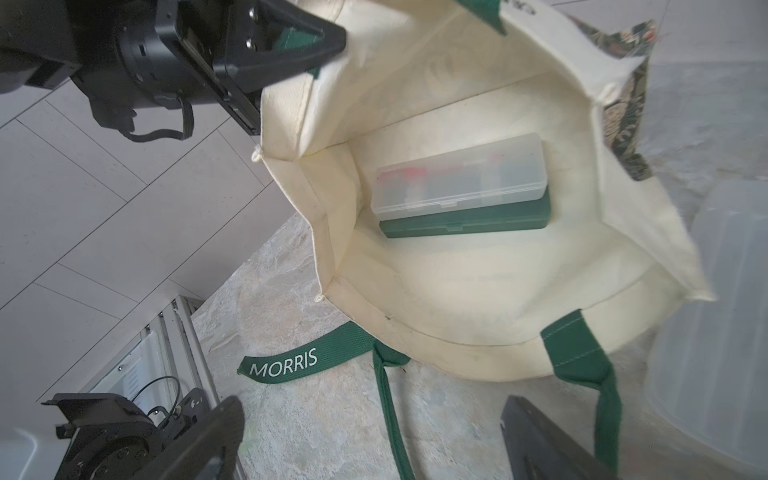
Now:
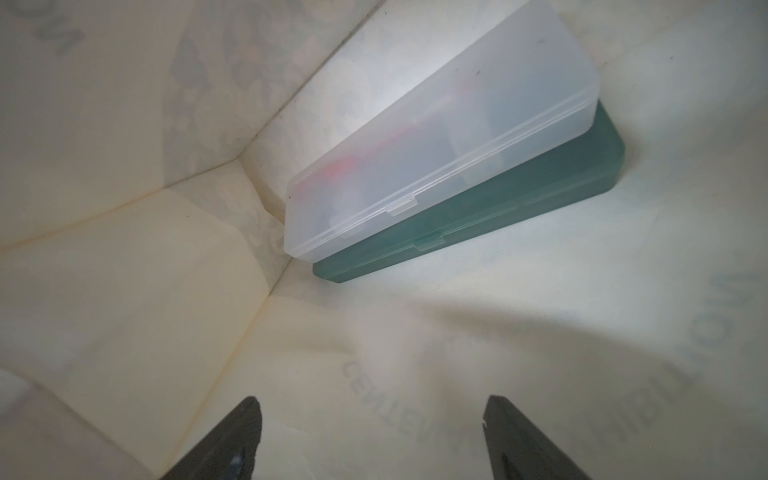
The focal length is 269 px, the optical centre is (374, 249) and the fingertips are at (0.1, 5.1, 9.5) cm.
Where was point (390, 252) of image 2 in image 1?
[430, 227]
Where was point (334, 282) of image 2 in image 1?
[386, 236]
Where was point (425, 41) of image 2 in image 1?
[480, 126]
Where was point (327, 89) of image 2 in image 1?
[419, 126]
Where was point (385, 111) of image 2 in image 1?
[452, 150]
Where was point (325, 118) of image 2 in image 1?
[411, 141]
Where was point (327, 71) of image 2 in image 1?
[423, 117]
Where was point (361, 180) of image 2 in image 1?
[428, 183]
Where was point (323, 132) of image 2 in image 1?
[407, 148]
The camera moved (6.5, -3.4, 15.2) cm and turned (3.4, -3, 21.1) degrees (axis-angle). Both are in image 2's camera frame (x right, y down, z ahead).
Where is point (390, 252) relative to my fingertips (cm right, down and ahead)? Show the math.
In image 1: (430, 227)
Lens distortion: small
Corrected for the turn = (430, 227) rotated by (-3.4, 3, -21.1) degrees = (435, 221)
Disparity in x = 435 - 390 = 45 px
Pixels from centre = 435 - 374 = 61 px
Depth = (focal length · move right - pixels from centre · move ahead) / disparity = (269 · 6.5 - 61 · 15.2) / 45 = (1748.5 - 927.2) / 45 = 821.3 / 45 = 18.3 cm
Right of the camera = (x - centre x) · depth / focal length = (390 - 374) · 18.3 / 269 = 1.1 cm
Down from the camera = (y - centre y) · depth / focal length = (252 - 249) · 18.3 / 269 = 0.2 cm
From the fingertips = (right, down, depth) - fingertips = (1.1, 0.2, 18.3) - (0.1, 5.1, 9.5) = (1.0, -4.9, 8.8) cm
Between the fingers? no
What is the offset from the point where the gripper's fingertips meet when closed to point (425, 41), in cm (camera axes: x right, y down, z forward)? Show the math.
In image 1: (480, 126)
Lens distortion: small
Corrected for the turn = (480, 126) rotated by (-3.4, 3, -21.1) degrees = (445, 111)
Disparity in y = 111 - 41 = 70 px
Pixels from centre = 111 - 249 = -138 px
Depth = (focal length · move down - pixels from centre · move ahead) / disparity = (269 · (-3.4) - (-138) · 15.2) / 70 = (-914.6 - (-2097.6)) / 70 = 1183 / 70 = 16.9 cm
Right of the camera ≈ 3.2 cm
Down from the camera ≈ -12.2 cm
From the fingertips = (right, down, depth) - fingertips = (3.2, -12.2, 16.9) - (0.1, 5.1, 9.5) = (3.1, -17.3, 7.4) cm
Between the fingers? no
